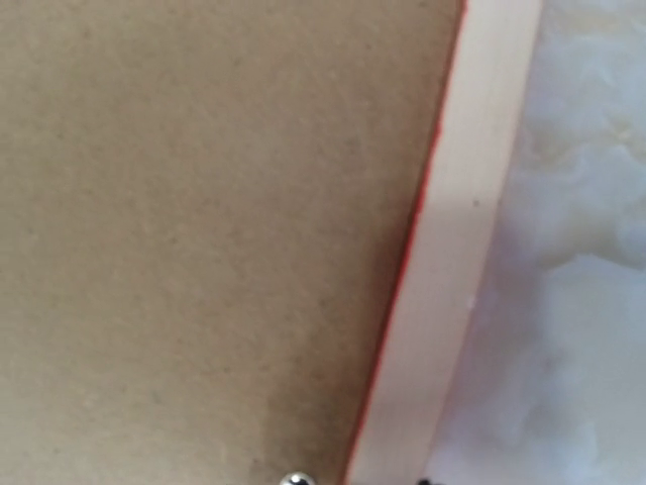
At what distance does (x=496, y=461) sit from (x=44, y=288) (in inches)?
4.68

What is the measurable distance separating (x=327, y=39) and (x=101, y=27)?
2.20 inches

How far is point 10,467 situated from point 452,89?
0.469 ft

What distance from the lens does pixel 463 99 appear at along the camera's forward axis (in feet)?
0.344

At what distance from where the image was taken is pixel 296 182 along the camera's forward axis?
11.2 cm

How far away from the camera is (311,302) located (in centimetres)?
11.3

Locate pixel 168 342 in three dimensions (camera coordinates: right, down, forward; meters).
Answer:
(-0.034, 0.023, 0.115)

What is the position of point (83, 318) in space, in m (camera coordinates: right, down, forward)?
(-0.056, 0.018, 0.116)

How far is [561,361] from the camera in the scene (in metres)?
0.116

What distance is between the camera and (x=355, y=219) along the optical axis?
112mm

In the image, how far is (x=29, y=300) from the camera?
0.382 feet

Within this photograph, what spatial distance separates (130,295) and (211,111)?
46 millimetres

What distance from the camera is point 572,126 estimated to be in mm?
114

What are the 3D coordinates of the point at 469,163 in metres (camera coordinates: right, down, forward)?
(0.032, -0.017, 0.105)

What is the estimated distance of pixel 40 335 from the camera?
0.381 ft

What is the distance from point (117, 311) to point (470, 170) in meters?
0.086

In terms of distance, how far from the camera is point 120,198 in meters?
0.115
